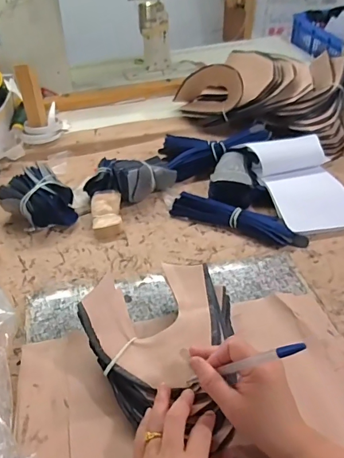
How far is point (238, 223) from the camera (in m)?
0.661
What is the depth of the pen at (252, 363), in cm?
37.5
